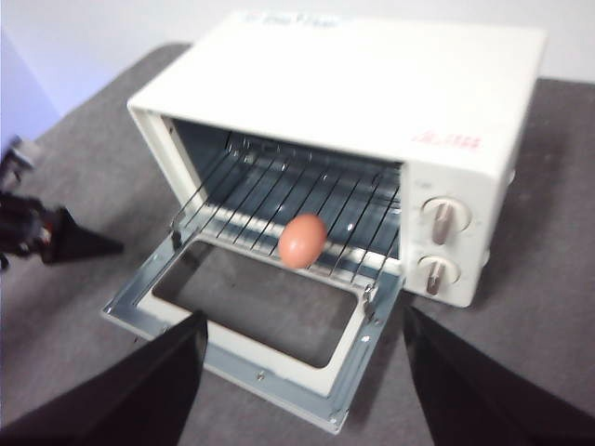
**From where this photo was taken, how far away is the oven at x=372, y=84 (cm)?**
About 38.0 centimetres.

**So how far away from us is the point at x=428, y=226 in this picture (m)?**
About 0.351 metres.

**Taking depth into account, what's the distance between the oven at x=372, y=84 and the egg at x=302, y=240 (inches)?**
About 6.2 inches.

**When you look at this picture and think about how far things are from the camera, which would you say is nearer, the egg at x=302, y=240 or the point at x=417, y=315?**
The point at x=417, y=315.

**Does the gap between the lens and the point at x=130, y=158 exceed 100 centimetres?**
Nope.

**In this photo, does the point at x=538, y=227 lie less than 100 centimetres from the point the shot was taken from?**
Yep.

